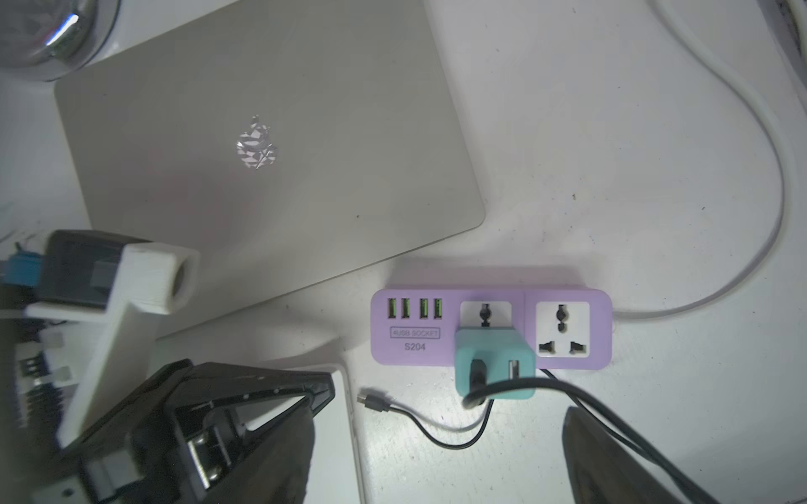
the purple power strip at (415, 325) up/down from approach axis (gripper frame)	Down 1.2 inches
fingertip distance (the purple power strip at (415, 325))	3.4 inches
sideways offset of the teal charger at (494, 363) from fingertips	Right 1.5 inches
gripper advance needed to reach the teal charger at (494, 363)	1.5 inches
